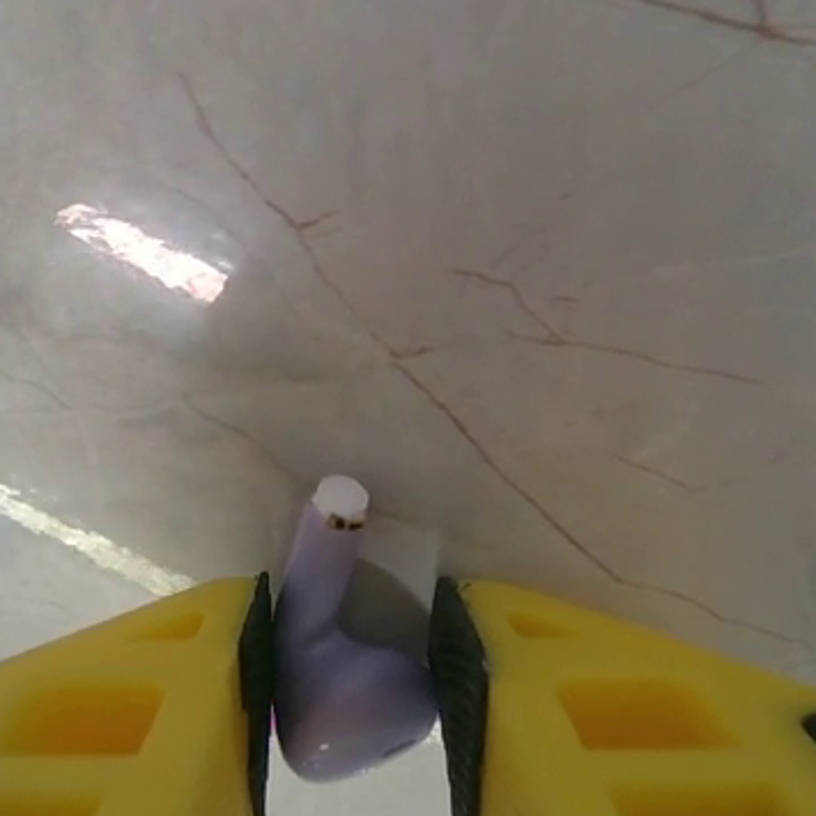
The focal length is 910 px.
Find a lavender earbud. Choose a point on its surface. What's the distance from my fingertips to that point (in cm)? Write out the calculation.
Where the fingertips would meet: pixel (359, 624), depth ≈ 9.3 cm
Lavender earbud: pixel (339, 695), depth ≈ 8.4 cm
Forward = object depth − fingertip depth = 8.4 − 9.3 = -0.9 cm
Right of the fingertips ≈ -0.2 cm
Down from the fingertips ≈ 0.3 cm
Distance = √(forward² + right² + down²) = √((-0.9)² + (-0.2)² + 0.3²) = 1.0 cm
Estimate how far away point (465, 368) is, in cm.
8.1
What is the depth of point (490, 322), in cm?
7.9
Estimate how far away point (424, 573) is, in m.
0.090
